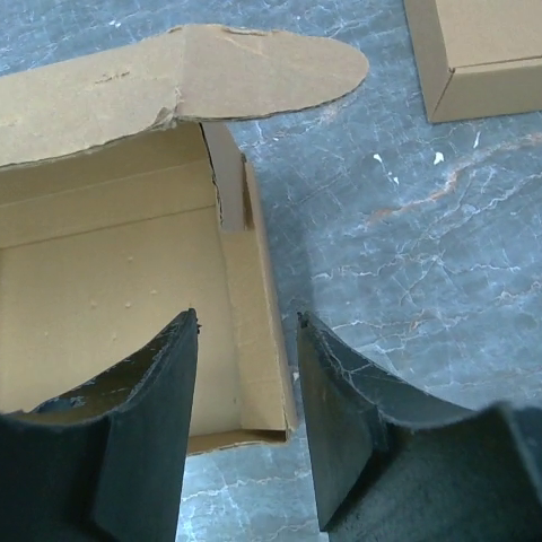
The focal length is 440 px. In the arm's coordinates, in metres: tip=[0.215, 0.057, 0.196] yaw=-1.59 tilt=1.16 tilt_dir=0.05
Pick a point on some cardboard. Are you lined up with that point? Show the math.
Cardboard: pixel (501, 57)
Going straight down, the gripper lands at: (278, 352)
Offset right in the picture ≈ 0.153 m
Offset up in the picture ≈ 0.193 m
Picture right, in the arm's axes = (cos(yaw), sin(yaw)) = (cos(-1.59), sin(-1.59)) = (-0.019, -1.000)
Picture up, in the arm's axes = (-sin(yaw), cos(yaw)) = (1.000, -0.019)
Move = offset right × picture right + offset up × picture up = 0.153 × (-0.019, -1.000) + 0.193 × (1.000, -0.019) = (0.190, -0.157) m
Target = tip + move = (0.215, 0.057) + (0.190, -0.157) = (0.405, -0.100) m
Distance to move = √(0.190² + (-0.157)²) = 0.246 m
Lined up (within 0.02 m)? 0.246 ≥ 0.02, so no
